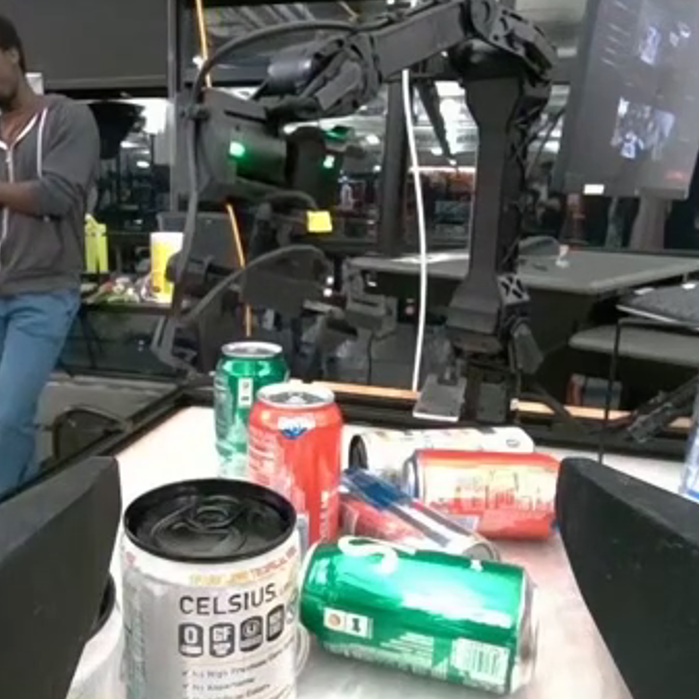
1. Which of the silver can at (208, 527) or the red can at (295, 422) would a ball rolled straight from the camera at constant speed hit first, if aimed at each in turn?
the silver can
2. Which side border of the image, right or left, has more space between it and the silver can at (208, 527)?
right
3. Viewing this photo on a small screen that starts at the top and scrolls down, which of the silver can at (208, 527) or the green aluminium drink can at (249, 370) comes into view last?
the silver can
